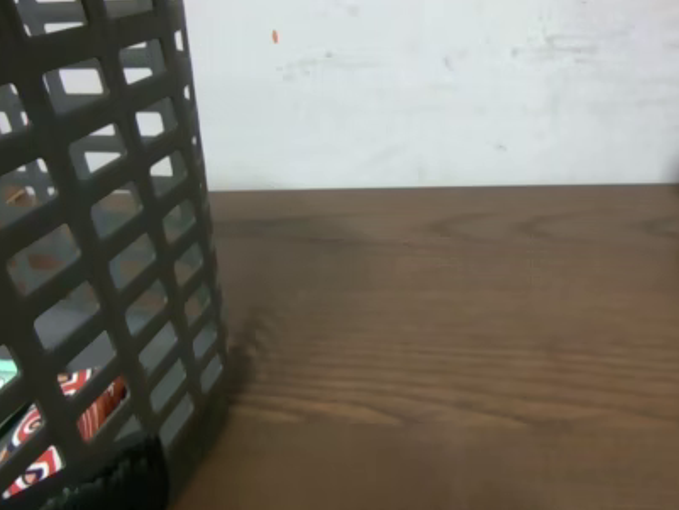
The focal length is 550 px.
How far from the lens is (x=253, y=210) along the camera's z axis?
62.4cm

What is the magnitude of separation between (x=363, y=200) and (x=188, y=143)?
37.0 cm

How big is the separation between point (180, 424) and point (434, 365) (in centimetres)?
15.9

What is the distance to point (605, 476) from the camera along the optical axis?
0.872ft

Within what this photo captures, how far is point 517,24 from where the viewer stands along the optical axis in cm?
52.1

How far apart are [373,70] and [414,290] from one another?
0.259 meters

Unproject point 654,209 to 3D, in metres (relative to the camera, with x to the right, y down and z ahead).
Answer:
(0.313, -0.046, 0.509)

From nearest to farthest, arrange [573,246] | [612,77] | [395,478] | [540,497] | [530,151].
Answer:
[540,497] → [395,478] → [573,246] → [612,77] → [530,151]

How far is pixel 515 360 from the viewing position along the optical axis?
1.160 ft

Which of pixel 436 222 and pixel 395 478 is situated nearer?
pixel 395 478

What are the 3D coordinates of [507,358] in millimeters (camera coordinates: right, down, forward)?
(113, 69, 357)

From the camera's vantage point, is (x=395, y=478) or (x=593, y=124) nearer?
(x=395, y=478)

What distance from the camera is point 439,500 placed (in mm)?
273

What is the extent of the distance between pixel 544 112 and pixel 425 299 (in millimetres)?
266

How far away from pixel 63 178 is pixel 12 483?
0.097 meters

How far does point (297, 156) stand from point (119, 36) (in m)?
0.445

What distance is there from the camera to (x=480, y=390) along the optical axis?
1.097 feet

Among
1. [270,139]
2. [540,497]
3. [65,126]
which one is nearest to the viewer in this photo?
[65,126]

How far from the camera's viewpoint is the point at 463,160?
601mm

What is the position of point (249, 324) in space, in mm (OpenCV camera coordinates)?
(-67, 53, 435)

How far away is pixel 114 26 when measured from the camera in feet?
0.658

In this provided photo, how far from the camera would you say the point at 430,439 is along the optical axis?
30.8 cm

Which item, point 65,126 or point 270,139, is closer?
point 65,126
